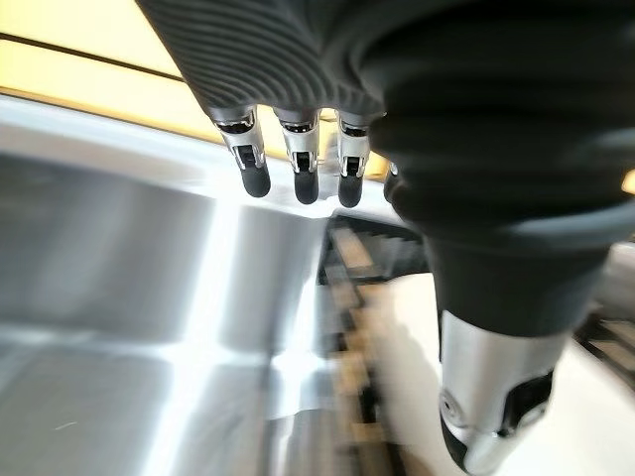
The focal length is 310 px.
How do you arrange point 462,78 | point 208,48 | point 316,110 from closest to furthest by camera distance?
point 462,78 < point 208,48 < point 316,110

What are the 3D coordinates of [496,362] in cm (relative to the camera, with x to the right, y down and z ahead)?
(3.8, 2.4, 6.9)

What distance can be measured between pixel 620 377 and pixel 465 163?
0.206 m

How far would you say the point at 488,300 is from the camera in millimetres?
63

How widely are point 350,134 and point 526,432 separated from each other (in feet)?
0.432

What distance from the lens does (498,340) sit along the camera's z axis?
66 millimetres

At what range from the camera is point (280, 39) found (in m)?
0.061

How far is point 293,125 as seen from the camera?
143 mm

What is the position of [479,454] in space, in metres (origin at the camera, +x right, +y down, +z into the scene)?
(0.042, 0.054, 0.084)

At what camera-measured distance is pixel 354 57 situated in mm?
55

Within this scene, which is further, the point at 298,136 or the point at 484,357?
the point at 298,136

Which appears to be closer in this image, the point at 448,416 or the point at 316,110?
the point at 448,416

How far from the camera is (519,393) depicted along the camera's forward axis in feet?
0.236

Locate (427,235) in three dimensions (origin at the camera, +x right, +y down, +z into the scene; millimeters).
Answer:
(21, -4, 63)

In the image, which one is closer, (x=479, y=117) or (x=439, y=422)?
(x=479, y=117)

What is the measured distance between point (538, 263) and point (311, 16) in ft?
0.188

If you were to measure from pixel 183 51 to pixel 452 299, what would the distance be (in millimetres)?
84

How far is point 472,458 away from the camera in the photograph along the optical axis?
0.085 m

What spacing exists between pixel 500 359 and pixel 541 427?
0.358 feet

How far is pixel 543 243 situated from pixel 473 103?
0.025 metres

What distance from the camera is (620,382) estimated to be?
0.167m

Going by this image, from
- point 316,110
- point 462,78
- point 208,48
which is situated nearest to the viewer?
point 462,78

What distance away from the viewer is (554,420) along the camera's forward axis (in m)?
0.144
